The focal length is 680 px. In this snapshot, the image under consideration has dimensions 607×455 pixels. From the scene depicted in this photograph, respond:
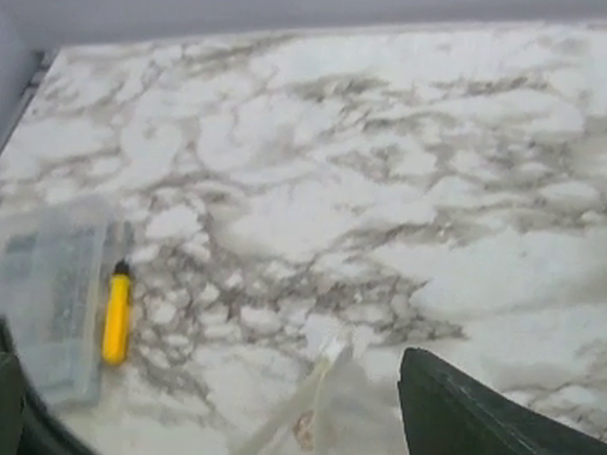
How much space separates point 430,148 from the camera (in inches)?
24.31

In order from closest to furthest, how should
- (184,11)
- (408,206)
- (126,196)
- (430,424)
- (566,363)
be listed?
(430,424) → (566,363) → (408,206) → (126,196) → (184,11)

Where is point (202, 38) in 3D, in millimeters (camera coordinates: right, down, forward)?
(-119, -218, 791)

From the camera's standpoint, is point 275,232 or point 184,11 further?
point 184,11

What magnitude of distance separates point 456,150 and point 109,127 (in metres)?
0.377

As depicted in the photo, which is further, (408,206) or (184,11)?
(184,11)

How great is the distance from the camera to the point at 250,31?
776 mm

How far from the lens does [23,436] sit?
0.685 feet

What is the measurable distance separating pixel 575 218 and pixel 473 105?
0.148 metres

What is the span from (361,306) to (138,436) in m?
0.209

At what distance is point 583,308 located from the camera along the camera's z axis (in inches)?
19.71

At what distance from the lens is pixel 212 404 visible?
526 mm

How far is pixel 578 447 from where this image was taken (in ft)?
0.300

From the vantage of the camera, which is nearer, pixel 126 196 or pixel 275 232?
pixel 275 232

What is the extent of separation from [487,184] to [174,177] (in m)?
0.297

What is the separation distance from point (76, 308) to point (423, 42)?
1.386ft

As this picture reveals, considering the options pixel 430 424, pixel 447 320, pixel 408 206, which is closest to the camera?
pixel 430 424

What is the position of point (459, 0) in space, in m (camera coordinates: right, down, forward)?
(0.149, -0.218, 0.686)

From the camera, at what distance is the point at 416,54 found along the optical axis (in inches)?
27.11

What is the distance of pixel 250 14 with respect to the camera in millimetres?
760

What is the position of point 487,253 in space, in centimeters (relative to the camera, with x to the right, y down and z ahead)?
(14.3, 2.1, 54.5)

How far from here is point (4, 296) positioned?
613 millimetres

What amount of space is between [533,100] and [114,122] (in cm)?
43.1
